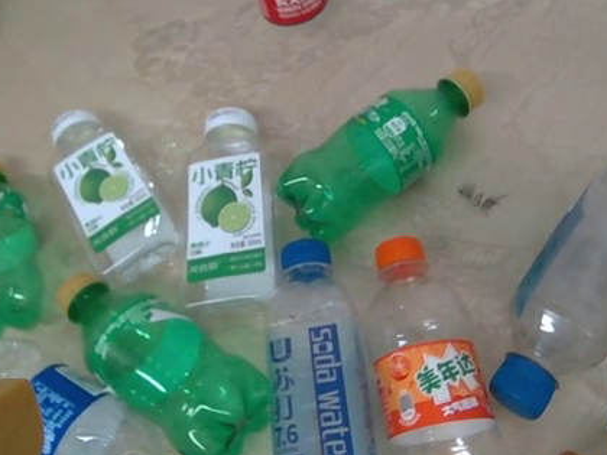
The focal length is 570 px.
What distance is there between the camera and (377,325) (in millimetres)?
323

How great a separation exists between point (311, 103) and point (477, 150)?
0.141 metres

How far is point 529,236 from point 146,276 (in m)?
0.263

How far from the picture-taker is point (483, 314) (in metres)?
0.359

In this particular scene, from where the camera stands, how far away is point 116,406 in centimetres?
33.8

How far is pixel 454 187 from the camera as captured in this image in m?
0.405

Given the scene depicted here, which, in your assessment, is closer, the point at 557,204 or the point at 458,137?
the point at 557,204

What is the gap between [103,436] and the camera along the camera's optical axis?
0.326 metres

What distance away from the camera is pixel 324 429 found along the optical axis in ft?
0.956

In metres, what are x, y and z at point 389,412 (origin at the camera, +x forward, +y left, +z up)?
(0.298, -0.045, -0.096)

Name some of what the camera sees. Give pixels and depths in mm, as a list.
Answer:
- soda bottle (321, 402): 298 mm
- blue-capped bottle (591, 272): 310 mm
- orange-label bottle (428, 387): 289 mm

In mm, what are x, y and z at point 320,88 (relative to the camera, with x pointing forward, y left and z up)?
(474, -14, 117)

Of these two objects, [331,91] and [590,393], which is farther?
[331,91]

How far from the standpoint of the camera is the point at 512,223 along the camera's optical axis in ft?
1.259

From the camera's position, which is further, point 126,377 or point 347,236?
point 347,236

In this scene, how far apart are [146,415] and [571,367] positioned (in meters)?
0.241

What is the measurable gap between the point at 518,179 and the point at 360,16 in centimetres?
21.4

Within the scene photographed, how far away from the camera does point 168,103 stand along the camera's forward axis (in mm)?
500
